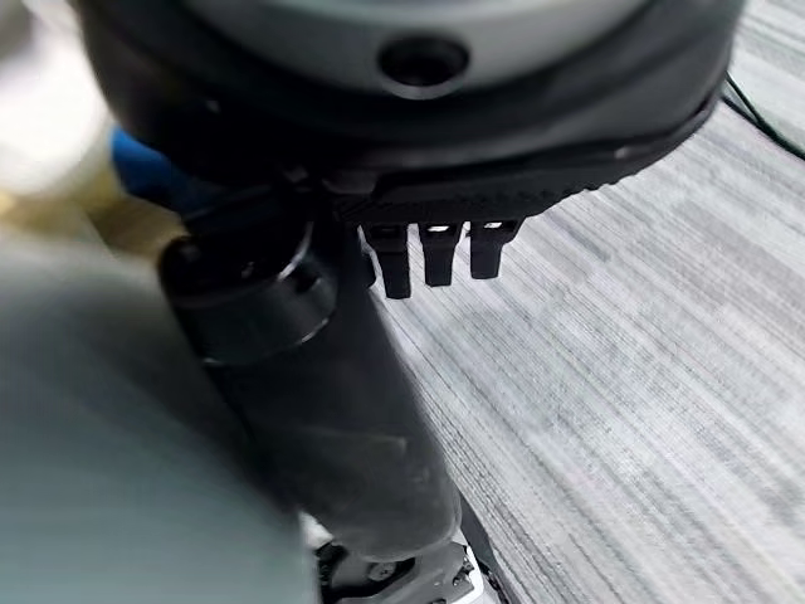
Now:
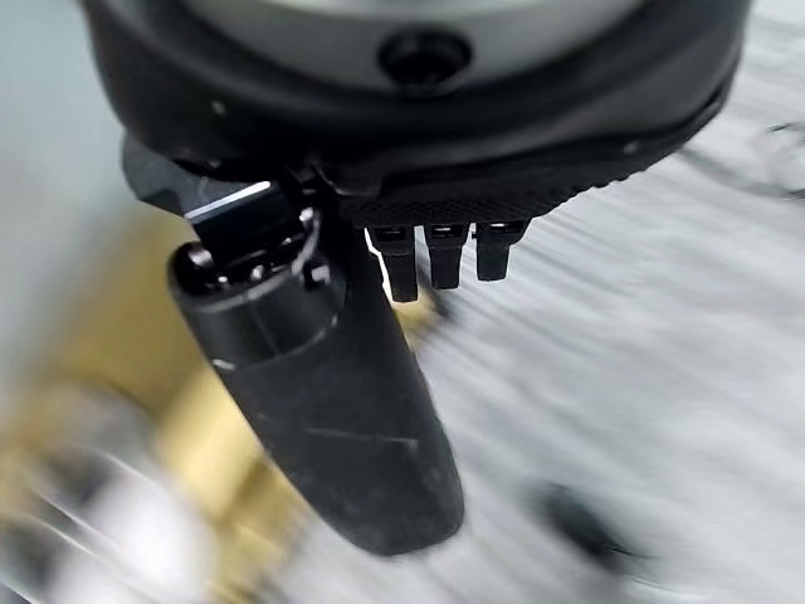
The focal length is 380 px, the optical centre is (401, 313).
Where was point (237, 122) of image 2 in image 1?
on the gripper
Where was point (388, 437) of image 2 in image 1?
on the gripper
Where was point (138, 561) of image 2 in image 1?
out of view
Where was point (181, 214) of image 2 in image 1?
on the gripper
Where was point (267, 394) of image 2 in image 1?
on the gripper
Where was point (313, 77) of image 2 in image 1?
on the gripper
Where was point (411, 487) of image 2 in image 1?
on the gripper
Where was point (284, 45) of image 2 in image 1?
on the gripper
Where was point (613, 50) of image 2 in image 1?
on the gripper
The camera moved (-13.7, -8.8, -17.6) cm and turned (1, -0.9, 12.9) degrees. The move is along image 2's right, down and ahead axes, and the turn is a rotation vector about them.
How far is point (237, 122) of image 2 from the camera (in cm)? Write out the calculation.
In image 1: it moves with the camera, so can't triangulate
Depth by eye: about 4.8 cm
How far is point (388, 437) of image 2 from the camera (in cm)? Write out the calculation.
In image 1: it moves with the camera, so can't triangulate
Depth by eye: about 7.5 cm
